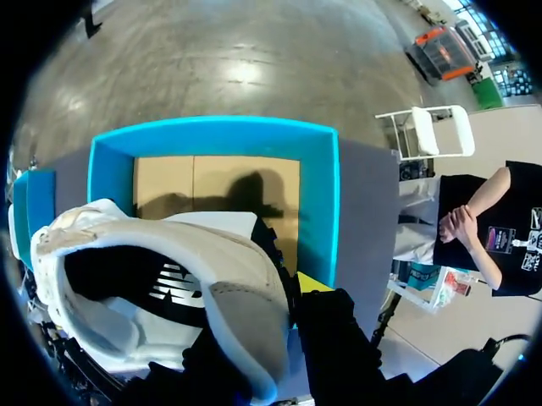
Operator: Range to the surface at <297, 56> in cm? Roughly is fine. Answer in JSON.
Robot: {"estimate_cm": 112}
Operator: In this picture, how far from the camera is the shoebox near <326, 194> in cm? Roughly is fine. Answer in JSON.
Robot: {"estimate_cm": 26}
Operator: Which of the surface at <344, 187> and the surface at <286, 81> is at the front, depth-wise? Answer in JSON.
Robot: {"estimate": "surface at <344, 187>"}
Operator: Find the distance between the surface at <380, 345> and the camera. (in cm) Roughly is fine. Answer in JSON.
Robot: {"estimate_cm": 137}
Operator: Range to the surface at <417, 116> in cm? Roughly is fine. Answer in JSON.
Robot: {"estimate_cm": 95}
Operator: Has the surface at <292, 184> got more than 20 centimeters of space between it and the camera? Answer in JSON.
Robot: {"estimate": true}
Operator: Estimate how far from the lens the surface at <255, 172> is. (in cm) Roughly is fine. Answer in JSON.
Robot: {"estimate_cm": 34}
